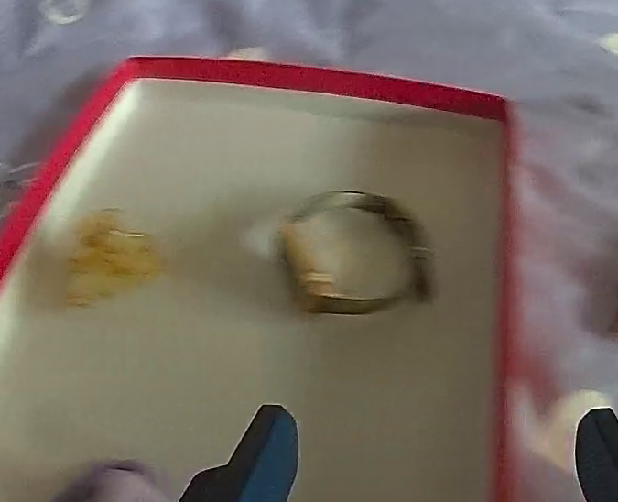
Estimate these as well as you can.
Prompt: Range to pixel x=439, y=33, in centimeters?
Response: ~32 centimeters

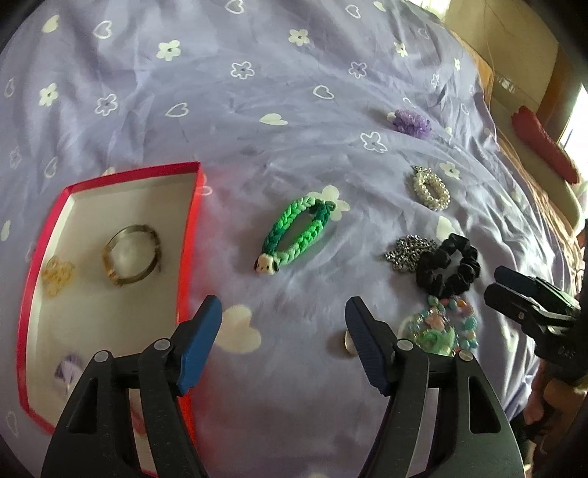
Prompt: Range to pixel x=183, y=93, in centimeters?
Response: ~28 centimeters

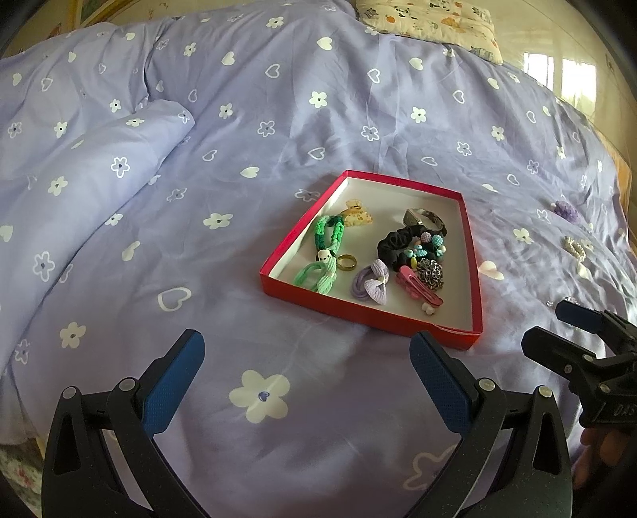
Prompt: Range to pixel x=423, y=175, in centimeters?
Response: ~42 centimeters

